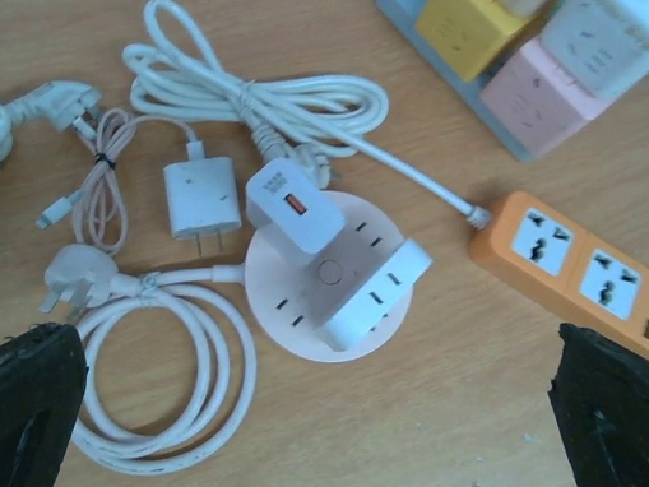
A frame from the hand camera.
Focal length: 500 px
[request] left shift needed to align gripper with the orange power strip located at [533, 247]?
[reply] nope
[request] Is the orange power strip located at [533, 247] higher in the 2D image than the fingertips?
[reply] Yep.
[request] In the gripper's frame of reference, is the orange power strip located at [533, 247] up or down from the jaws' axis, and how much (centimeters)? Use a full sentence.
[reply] The up/down offset of the orange power strip located at [533, 247] from the tool axis, in the end effector's frame, is 10.4 centimeters down.
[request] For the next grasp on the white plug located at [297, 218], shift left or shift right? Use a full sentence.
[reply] Relative to the end effector, the white plug located at [297, 218] falls on the left.
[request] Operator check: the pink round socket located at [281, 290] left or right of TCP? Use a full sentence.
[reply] Relative to the end effector, the pink round socket located at [281, 290] falls on the left.
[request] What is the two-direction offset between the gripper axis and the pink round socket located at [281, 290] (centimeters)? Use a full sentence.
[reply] Aligning the claw with the pink round socket located at [281, 290] in the tool frame takes 2.1 centimeters left and 11.0 centimeters down.
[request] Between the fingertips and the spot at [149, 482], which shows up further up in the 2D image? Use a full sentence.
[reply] The fingertips are further up in the 2D image.
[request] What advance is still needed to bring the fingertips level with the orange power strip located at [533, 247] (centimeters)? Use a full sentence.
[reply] The axial distance from the jaws to the orange power strip located at [533, 247] is 19.2 centimeters.
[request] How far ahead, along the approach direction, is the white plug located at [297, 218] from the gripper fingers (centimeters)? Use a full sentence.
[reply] Depth-wise, along the approach, the white plug located at [297, 218] lies in front of the fingers by 14.3 centimeters.
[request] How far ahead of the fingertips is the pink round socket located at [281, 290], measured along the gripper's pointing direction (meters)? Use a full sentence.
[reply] Moving straight along its axis, the tool tip reaches the level of the pink round socket located at [281, 290] after 0.157 meters.
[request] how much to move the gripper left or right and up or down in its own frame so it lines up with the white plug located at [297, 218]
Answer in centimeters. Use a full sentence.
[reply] To line the gripper up with the white plug located at [297, 218] in its own frame, it should move 1.0 centimeters left and 5.5 centimeters down.
